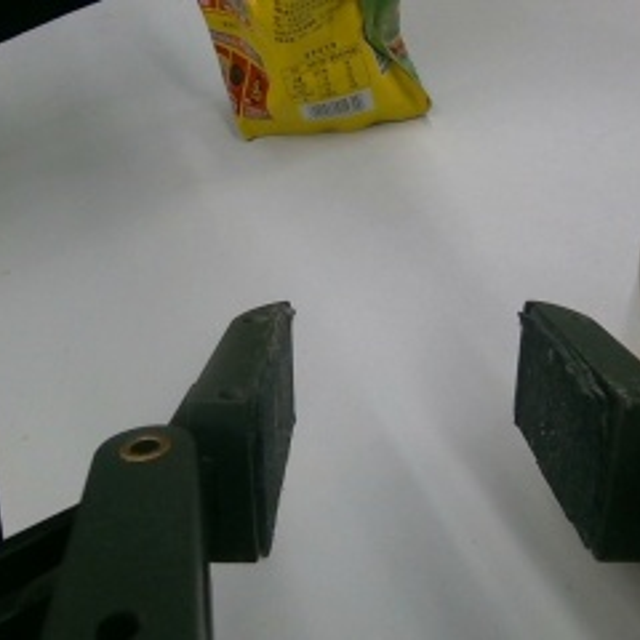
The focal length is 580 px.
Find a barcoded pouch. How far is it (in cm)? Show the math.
Position in the image: (313, 60)
Edges: (222, 69), (406, 55)
Span in pixels = √((406 - 222)² + (69 - 55)²) = 185 px
Actual span ≈ 8.9 cm
Depth = focal length · actual span / span in pixels = 580 · 8.9 / 185 = 27.9 cm
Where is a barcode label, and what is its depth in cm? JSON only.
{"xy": [356, 102], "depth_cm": 26.9}
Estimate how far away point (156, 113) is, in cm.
33.0
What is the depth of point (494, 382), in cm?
19.0
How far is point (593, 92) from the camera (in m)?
0.271
